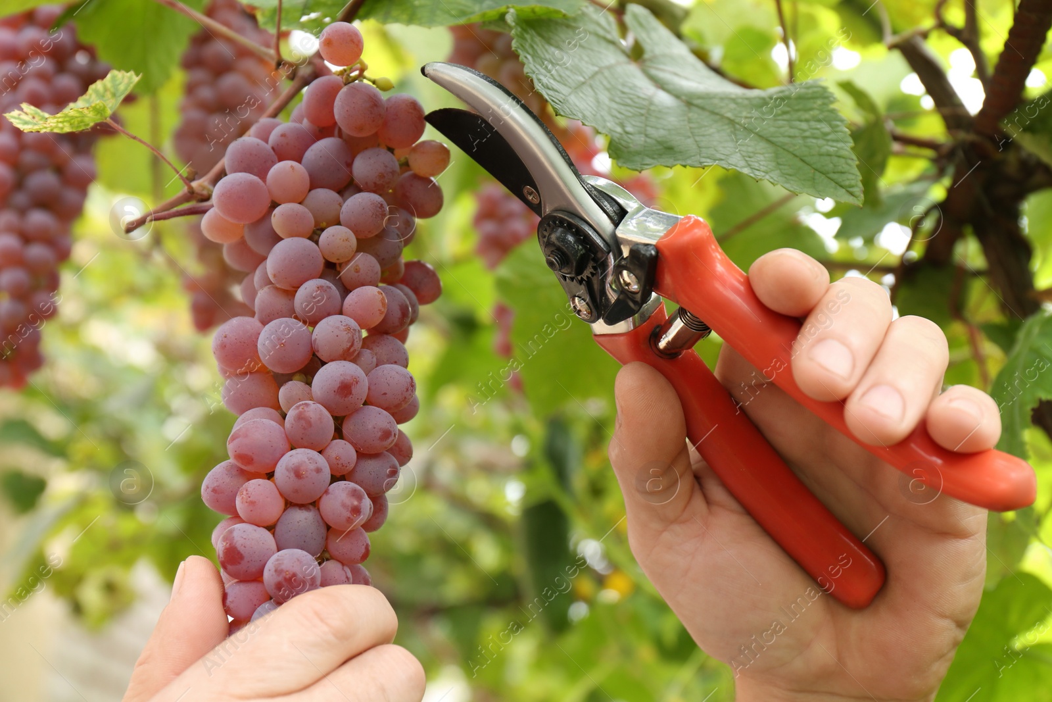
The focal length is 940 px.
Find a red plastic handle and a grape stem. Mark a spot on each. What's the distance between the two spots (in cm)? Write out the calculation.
Red plastic handle: pixel (772, 358), depth ≈ 24.8 cm
Grape stem: pixel (217, 170), depth ≈ 28.3 cm
Offset in the image plane ≈ 16.7 cm
Depth offset = 28.3 − 24.8 = 3.5 cm
Distance = √(offset in the image plane² + depth offset²) = √(16.7² + 3.5²) = 17.1 cm
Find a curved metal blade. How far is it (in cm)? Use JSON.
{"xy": [520, 149], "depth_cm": 27.4}
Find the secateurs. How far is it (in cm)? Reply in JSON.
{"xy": [709, 299], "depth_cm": 25.3}
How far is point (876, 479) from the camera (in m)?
0.31
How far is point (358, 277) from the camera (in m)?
0.27
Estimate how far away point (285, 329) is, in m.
0.26
